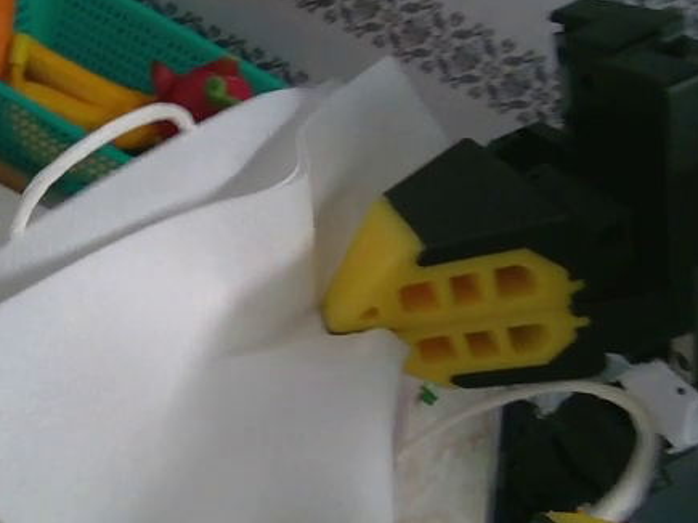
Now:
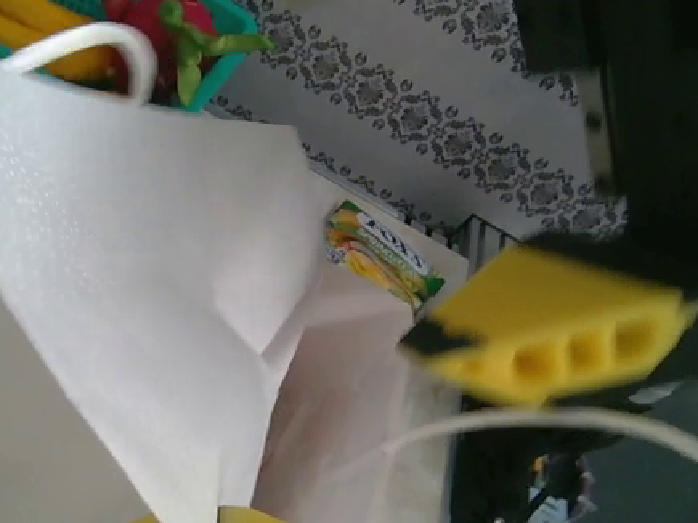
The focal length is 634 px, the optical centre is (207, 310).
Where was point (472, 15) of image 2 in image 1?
[497, 82]
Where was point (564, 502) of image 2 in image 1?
out of view
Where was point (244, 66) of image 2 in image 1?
hidden
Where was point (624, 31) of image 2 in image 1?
moved
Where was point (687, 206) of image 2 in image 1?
moved
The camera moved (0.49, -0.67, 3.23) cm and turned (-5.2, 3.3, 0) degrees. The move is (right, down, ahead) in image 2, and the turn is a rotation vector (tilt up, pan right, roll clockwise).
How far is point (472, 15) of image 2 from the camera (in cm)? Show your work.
Match in image 1: (497, 82)
Lens distortion: small
Corrected for the turn = (497, 82) rotated by (5.2, -3.3, 0) degrees = (464, 21)
Disparity in x = 464 - 472 = -8 px, too small to triangulate
Depth by eye ~ 62.9 cm
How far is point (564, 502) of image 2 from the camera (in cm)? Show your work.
Match in image 1: out of view, so can't triangulate
Depth by eye ~ 57.8 cm
